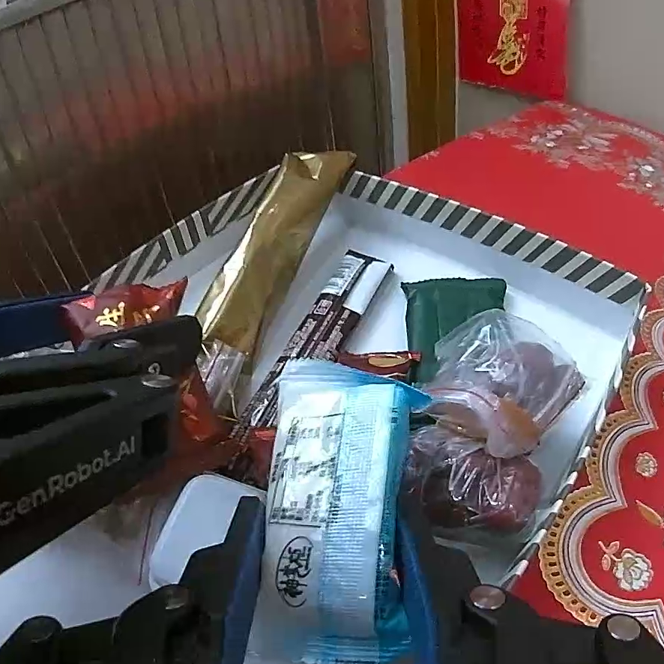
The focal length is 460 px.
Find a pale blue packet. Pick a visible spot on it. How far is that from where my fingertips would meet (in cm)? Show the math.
Where the fingertips would meet: at (332, 516), depth ≈ 12.9 cm
Pale blue packet: at (331, 608), depth ≈ 9.7 cm
Ahead = object depth - fingertip depth = 9.7 - 12.9 = -3.2 cm
Right of the fingertips ≈ 0.0 cm
Down from the fingertips ≈ 1.4 cm
Straight-line distance = sqrt(ahead^2 + right^2 + down^2) = sqrt((-3.2)^2 + 0.0^2 + 1.4^2) = 3.5 cm
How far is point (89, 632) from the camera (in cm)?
6.8
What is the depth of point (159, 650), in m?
0.06
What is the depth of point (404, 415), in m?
0.12
